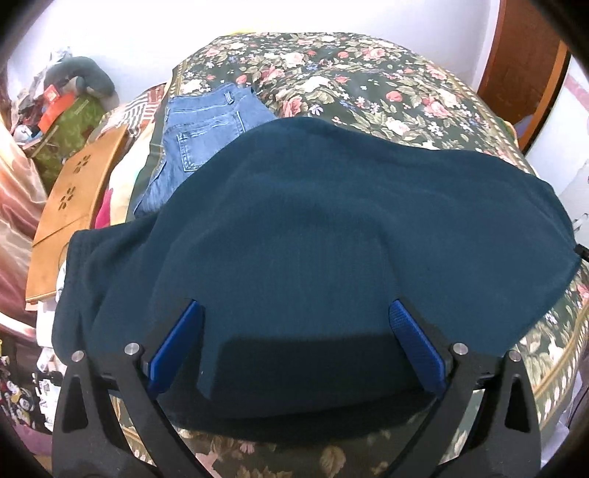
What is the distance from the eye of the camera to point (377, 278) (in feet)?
0.40

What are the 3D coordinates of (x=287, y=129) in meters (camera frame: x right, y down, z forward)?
(-0.007, -0.103, 0.199)

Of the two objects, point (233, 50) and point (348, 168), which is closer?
point (348, 168)

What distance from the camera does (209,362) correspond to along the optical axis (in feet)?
0.34

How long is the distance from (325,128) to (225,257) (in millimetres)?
155

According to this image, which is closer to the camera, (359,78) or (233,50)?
(359,78)

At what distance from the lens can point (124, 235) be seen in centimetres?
19.9

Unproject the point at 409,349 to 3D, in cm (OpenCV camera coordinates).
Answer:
(5.2, 5.0, 8.4)

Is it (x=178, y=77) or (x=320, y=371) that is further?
(x=178, y=77)

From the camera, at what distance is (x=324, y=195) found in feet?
0.51

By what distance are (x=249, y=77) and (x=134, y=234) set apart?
0.44 meters

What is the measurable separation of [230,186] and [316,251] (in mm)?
87

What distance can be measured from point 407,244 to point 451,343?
76 mm

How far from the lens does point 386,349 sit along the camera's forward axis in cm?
10.0

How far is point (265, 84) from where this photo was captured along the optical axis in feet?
1.35

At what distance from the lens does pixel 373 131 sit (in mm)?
251

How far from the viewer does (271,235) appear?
139mm
